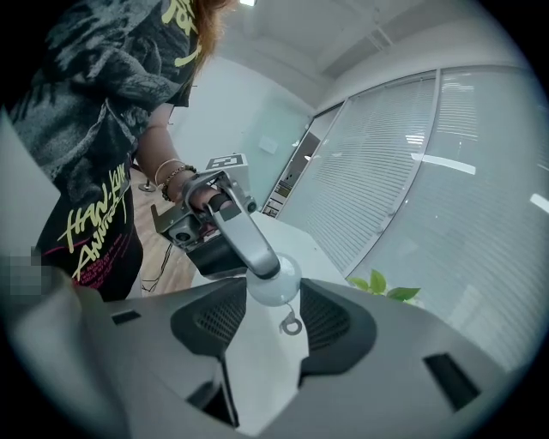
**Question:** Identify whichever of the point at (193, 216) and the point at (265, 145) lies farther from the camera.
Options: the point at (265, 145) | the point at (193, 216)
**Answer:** the point at (265, 145)

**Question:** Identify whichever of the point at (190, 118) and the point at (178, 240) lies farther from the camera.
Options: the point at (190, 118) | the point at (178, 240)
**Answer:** the point at (190, 118)

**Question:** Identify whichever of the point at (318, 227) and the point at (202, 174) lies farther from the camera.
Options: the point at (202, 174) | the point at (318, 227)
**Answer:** the point at (318, 227)

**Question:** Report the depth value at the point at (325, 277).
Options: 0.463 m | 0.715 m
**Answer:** 0.463 m

